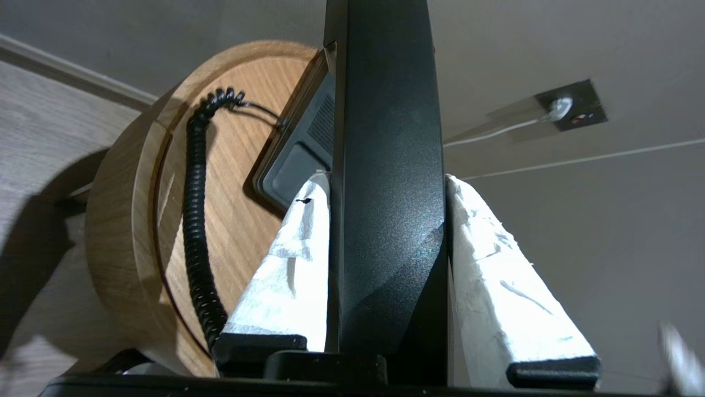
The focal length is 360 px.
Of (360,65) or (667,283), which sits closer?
(360,65)

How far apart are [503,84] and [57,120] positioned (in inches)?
34.17

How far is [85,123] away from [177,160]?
2.013 ft

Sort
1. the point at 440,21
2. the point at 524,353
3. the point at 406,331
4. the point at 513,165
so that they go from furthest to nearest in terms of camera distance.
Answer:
the point at 513,165, the point at 440,21, the point at 406,331, the point at 524,353

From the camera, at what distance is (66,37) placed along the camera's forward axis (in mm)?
611

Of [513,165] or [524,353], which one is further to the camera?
[513,165]

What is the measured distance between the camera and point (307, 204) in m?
0.093

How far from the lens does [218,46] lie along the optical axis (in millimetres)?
591

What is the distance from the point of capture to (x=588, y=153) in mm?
878

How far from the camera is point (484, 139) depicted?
0.886 metres

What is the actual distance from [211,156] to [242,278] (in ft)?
0.393

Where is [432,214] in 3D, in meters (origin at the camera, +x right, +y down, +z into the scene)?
(0.021, 0.003, 0.098)

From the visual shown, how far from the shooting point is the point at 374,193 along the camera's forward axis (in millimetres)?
98

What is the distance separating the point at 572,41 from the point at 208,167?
0.565 metres

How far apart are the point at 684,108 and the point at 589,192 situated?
25.0 cm

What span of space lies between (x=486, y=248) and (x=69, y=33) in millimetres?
788

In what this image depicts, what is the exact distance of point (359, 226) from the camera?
95 millimetres

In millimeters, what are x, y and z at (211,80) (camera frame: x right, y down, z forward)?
(-136, -116, 340)

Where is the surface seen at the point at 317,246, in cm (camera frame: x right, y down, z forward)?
(-0.8, 1.0, 8.3)

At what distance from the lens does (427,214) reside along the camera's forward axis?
3.86 inches

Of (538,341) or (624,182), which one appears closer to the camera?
(538,341)

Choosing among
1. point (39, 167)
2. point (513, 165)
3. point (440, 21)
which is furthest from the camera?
point (513, 165)

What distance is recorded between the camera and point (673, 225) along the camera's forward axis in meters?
0.759
